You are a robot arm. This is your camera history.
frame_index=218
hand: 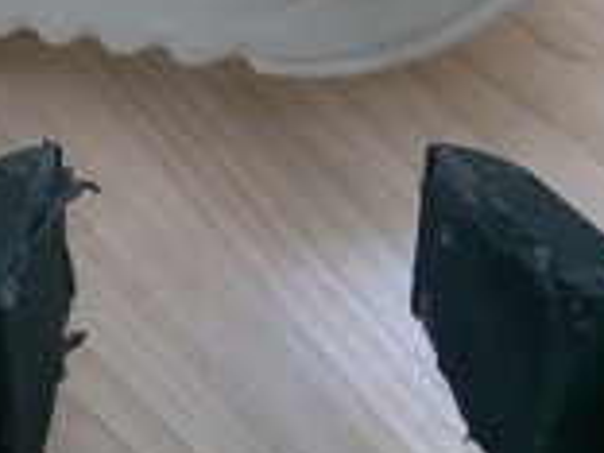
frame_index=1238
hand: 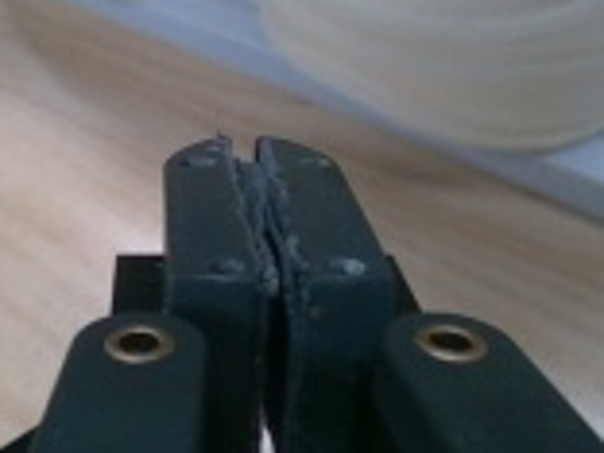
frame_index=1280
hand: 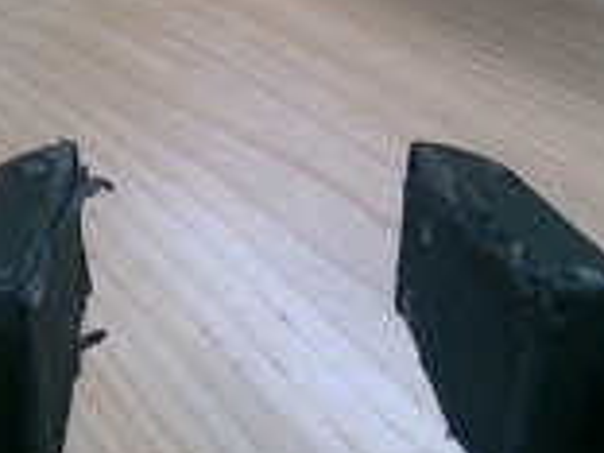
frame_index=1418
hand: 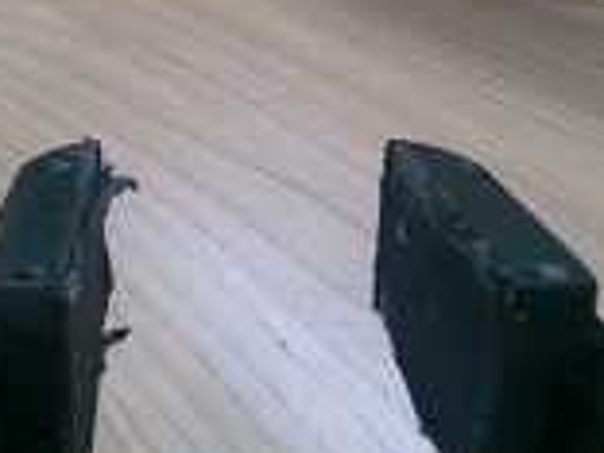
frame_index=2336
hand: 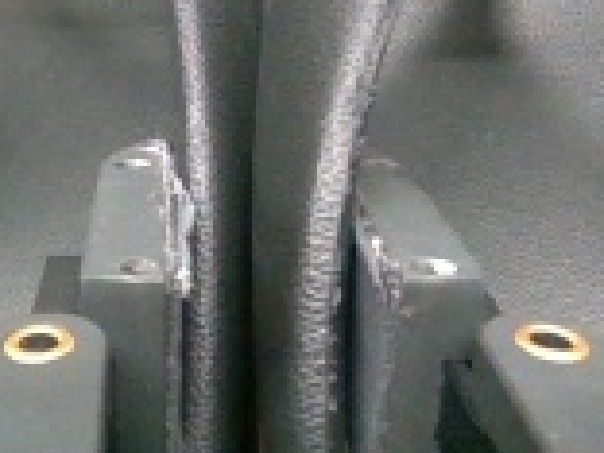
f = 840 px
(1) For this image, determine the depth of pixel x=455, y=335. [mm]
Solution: 77
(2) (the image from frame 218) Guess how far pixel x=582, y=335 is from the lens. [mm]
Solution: 75
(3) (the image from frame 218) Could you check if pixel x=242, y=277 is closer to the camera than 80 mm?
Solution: No
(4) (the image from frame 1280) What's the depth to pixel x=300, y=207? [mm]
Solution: 203
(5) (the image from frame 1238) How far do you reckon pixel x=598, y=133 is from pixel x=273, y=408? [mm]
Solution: 110
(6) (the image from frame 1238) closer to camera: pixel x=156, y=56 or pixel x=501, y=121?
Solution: pixel x=501, y=121
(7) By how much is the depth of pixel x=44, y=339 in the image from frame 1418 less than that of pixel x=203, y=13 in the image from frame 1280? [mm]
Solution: 173
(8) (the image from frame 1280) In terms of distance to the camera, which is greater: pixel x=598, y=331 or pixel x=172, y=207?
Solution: pixel x=172, y=207
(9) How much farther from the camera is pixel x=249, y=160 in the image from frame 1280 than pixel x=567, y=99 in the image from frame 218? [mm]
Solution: 32
